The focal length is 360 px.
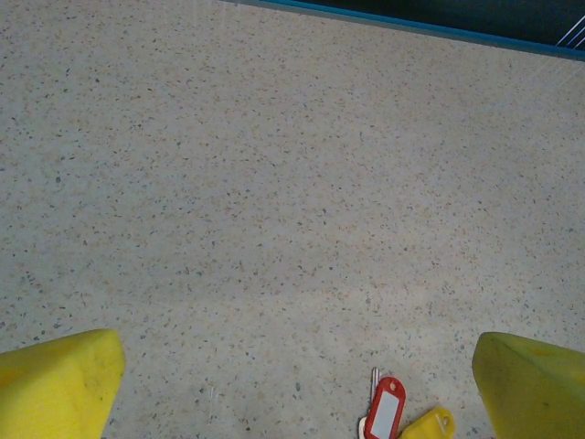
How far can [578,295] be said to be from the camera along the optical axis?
336 mm

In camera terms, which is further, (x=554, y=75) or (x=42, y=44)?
(x=554, y=75)

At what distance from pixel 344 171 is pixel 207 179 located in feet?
0.414

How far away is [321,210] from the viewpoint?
310mm

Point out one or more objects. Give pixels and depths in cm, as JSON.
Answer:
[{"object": "red key", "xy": [387, 409], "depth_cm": 24.9}]

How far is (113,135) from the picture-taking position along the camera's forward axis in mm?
296

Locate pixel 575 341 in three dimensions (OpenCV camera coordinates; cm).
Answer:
(25.1, 10.9, 31.2)

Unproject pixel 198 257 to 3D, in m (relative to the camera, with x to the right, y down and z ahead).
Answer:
(-0.070, 0.029, 0.267)

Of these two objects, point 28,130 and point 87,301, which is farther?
point 28,130

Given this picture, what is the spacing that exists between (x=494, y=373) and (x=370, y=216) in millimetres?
239

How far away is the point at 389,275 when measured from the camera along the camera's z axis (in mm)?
298

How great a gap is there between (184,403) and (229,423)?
0.032 m

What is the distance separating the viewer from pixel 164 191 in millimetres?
284

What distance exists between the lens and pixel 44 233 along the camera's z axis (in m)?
0.249

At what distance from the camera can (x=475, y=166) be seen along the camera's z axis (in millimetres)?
380

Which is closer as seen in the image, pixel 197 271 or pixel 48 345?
pixel 48 345

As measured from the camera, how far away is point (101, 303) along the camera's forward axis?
0.781ft

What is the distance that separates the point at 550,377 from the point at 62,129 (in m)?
0.339
